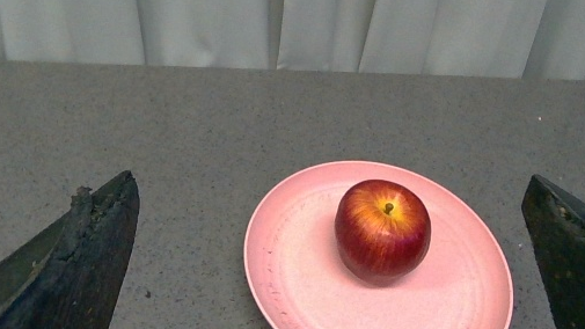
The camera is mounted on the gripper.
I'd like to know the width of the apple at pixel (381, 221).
~7.6 cm
